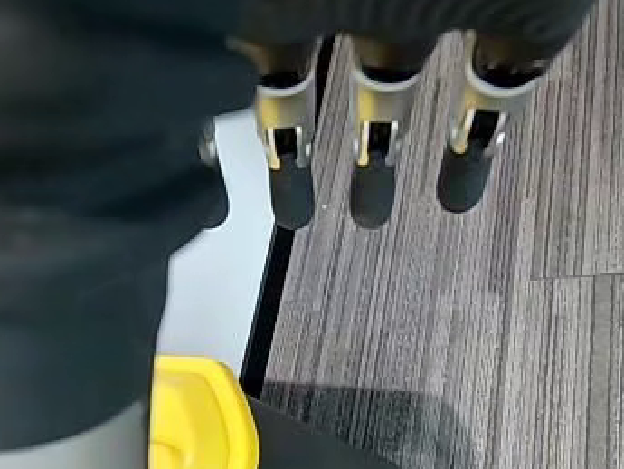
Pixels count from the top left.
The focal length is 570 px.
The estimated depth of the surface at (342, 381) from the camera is 787 millimetres.
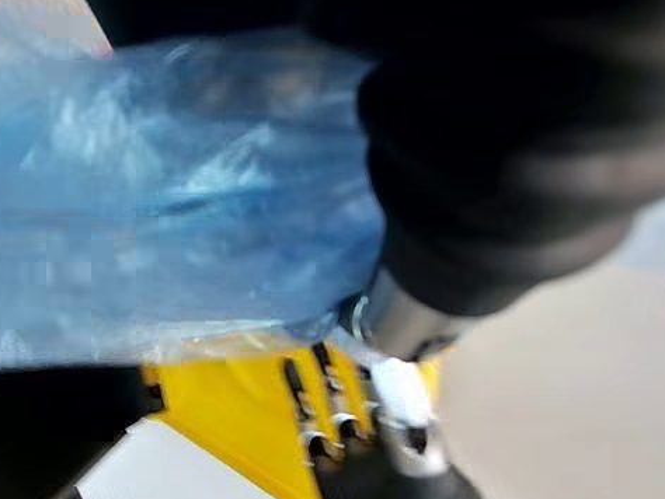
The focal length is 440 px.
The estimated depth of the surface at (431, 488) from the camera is 159 millimetres.
